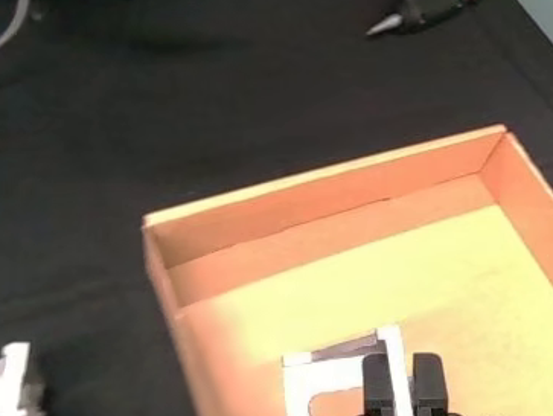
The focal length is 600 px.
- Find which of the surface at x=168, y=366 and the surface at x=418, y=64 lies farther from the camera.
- the surface at x=418, y=64
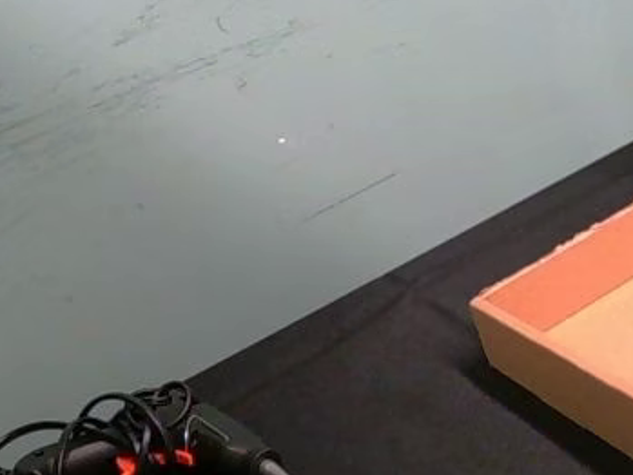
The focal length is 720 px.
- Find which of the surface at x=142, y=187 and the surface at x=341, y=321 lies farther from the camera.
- the surface at x=142, y=187
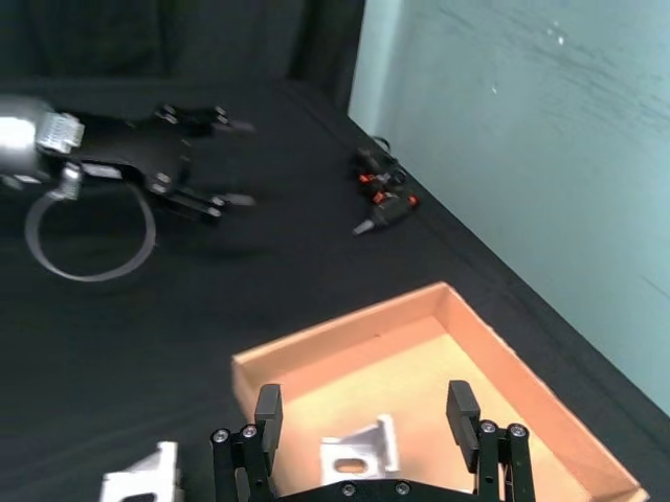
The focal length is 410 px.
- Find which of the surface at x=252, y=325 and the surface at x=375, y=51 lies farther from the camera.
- the surface at x=375, y=51
